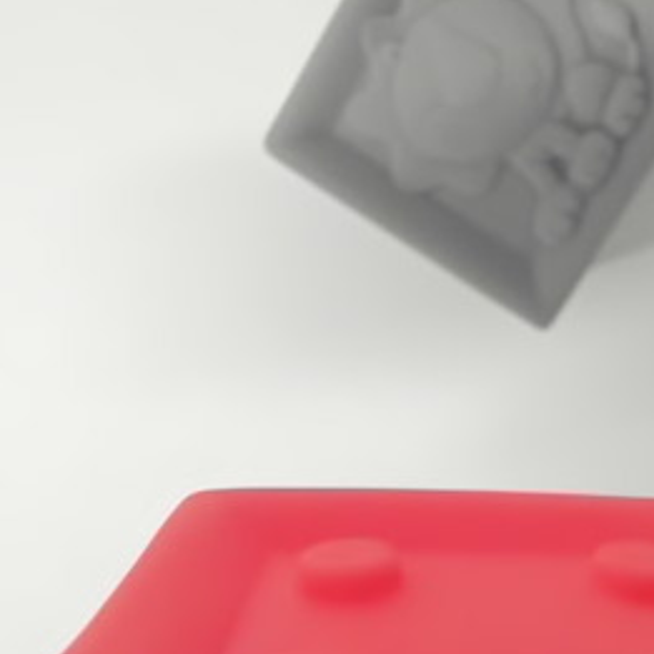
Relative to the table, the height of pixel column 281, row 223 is 0.000 m.
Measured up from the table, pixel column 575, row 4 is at 0.050 m.
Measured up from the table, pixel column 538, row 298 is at 0.051 m.
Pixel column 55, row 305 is 0.000 m above the table.
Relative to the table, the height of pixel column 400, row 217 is 0.050 m.
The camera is 0.259 m above the table.
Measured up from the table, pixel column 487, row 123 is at 0.050 m.
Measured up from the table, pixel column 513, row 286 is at 0.050 m.
